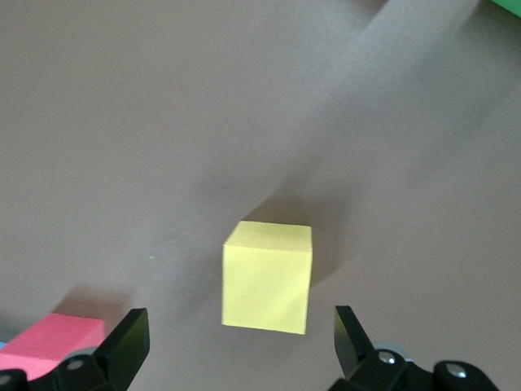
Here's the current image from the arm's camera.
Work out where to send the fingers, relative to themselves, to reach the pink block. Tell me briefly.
About 18.0 centimetres left, 8.2 centimetres down and 9.5 centimetres forward.
